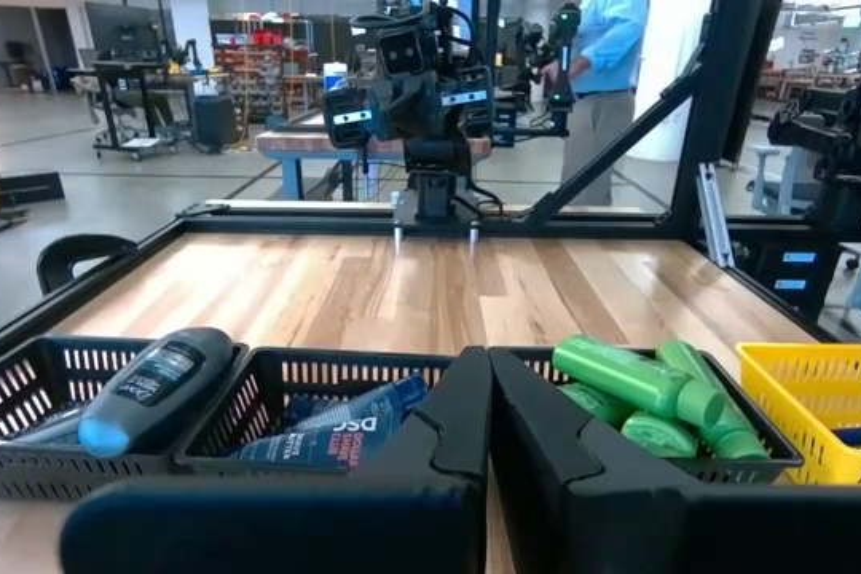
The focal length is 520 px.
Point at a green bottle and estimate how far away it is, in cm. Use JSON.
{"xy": [624, 375], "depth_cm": 29.9}
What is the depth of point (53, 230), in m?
3.340
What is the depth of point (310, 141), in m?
1.807
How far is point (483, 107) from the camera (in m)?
0.548
